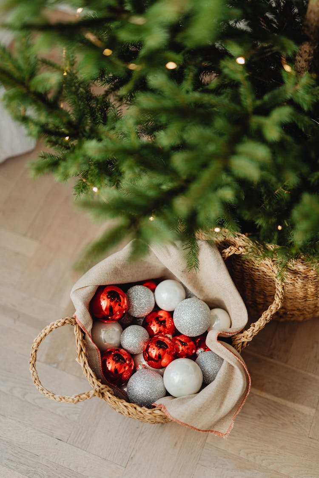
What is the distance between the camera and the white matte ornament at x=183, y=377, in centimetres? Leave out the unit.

92.0

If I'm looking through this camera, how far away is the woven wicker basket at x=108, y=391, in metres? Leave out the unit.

0.923

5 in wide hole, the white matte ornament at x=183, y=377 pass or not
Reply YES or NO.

YES

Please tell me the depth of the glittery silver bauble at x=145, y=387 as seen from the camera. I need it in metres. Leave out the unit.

0.935

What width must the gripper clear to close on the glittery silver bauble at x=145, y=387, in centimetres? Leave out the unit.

6.0

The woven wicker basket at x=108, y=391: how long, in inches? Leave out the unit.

15.9

